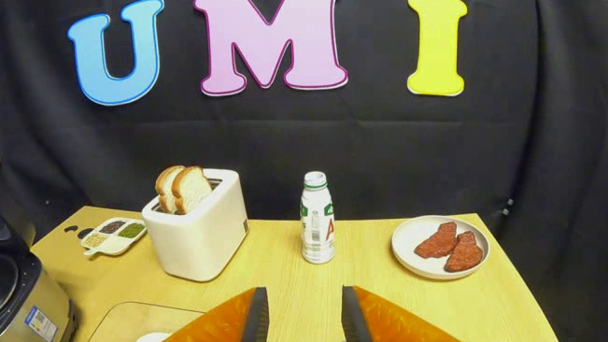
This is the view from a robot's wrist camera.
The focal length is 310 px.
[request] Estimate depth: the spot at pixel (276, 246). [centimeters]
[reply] 66.1
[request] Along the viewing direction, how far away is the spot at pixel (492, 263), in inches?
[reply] 19.9
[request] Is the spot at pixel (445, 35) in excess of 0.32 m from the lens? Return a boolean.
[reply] true
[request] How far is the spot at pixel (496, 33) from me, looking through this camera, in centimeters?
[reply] 66.4
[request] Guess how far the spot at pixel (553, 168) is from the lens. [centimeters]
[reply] 67.5
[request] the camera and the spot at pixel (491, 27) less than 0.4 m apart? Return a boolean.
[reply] false
